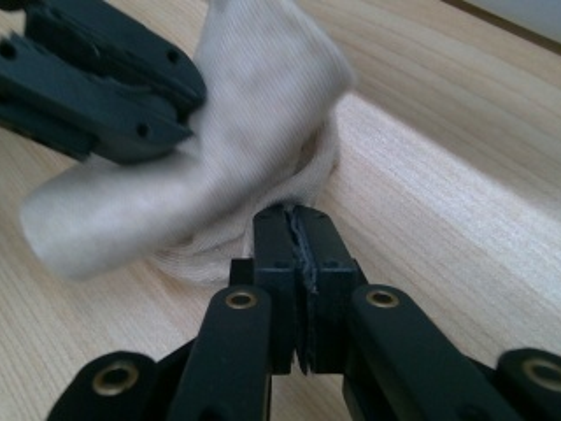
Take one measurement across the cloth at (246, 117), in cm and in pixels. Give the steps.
Actual size: about 7.4 cm
Edge pixels: (103, 271), (324, 34)
Apparent size = sqrt((324 - 103)^2 + (271 - 34)^2) = 324 px
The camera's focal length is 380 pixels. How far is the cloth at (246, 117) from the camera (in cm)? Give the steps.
Depth = focal length * actual size / apparent size = 380 * 7.4 / 324 = 8.7 cm
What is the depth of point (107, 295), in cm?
12.2
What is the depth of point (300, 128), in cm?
8.3
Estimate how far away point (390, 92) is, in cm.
12.3
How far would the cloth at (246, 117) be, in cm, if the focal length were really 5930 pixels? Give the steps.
Depth = focal length * actual size / apparent size = 5930 * 7.4 / 324 = 135.4 cm
